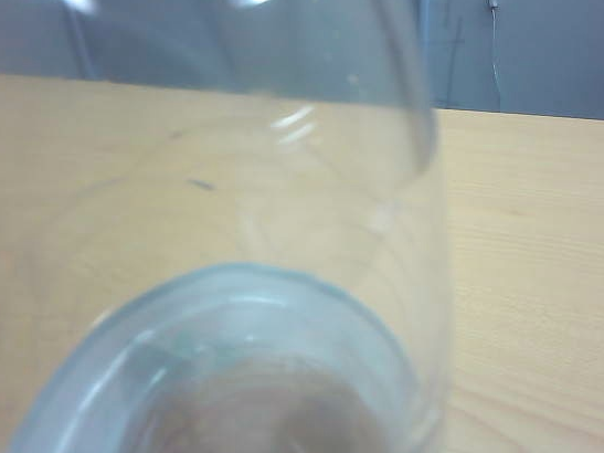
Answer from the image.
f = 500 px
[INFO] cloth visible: false
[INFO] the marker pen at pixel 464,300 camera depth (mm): marker pen not found
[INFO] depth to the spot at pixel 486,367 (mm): 232
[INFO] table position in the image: 549,277
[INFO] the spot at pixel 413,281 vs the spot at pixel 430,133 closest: spot at pixel 413,281
